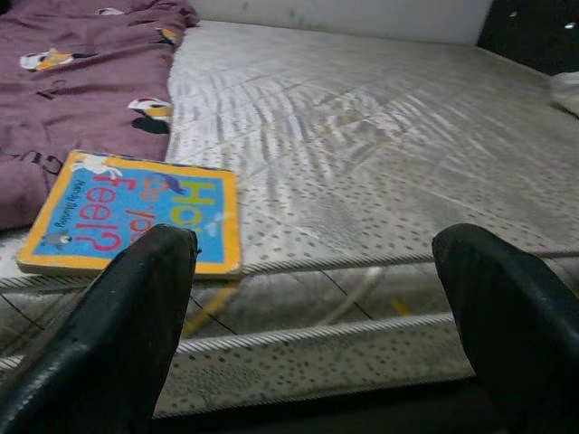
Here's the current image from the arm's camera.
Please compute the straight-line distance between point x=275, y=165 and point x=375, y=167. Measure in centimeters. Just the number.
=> 15.2
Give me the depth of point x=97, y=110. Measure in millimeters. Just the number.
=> 550
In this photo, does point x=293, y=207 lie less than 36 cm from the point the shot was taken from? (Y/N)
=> N
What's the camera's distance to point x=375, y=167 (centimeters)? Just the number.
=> 55.5
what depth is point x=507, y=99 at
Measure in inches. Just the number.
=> 38.6
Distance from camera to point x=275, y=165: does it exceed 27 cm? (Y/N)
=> Y
